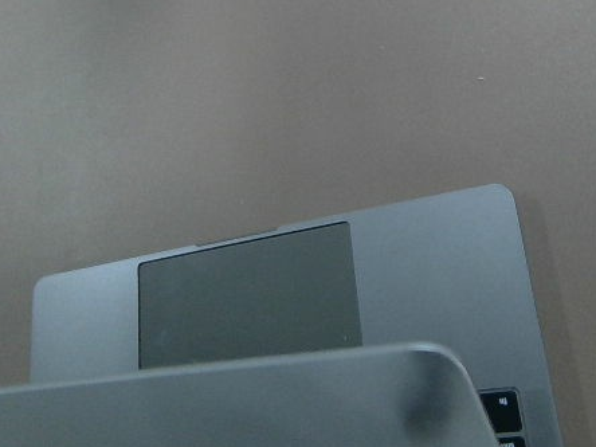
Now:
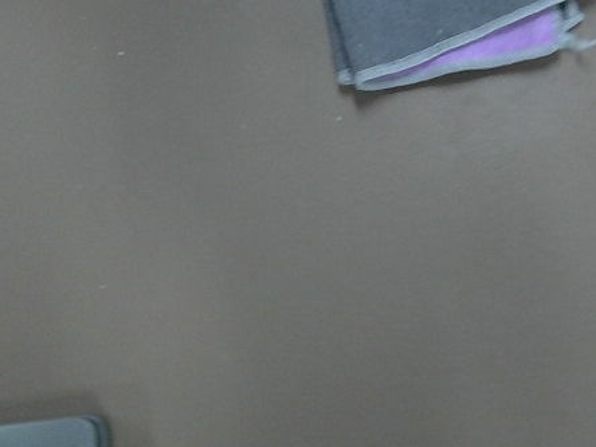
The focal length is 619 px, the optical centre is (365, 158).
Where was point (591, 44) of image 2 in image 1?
out of view
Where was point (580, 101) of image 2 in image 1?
out of view
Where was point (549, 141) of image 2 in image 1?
out of view
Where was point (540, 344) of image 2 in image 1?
out of view
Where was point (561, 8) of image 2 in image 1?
out of view
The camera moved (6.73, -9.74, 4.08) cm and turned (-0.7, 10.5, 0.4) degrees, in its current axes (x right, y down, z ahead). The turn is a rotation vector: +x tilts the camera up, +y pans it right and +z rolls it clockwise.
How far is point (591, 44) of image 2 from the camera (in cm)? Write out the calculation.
Same point in image 1: out of view, so can't triangulate
Depth by eye ≈ 28.0 cm
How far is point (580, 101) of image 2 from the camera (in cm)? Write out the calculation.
Same point in image 1: out of view, so can't triangulate
Depth by eye ≈ 27.6 cm
